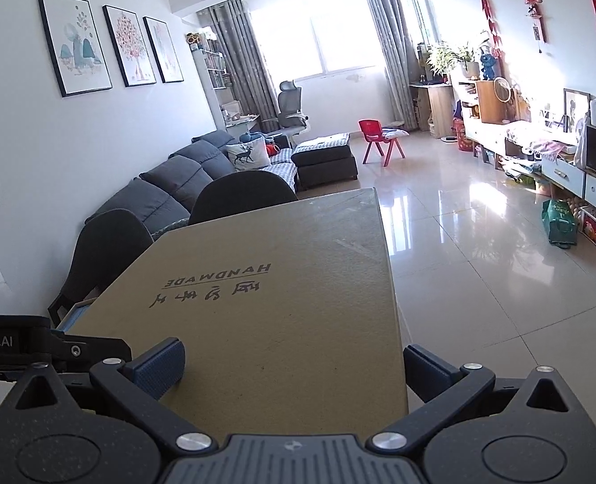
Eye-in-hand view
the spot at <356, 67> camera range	4.1 m.
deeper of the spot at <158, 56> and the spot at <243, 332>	The spot at <158, 56>.
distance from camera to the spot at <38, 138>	1.1 m.
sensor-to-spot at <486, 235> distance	1.8 m.
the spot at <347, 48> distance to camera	4.0 m.
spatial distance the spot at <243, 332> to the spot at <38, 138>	1.5 m.
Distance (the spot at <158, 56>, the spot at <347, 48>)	2.6 m.
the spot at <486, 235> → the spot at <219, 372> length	2.1 m.
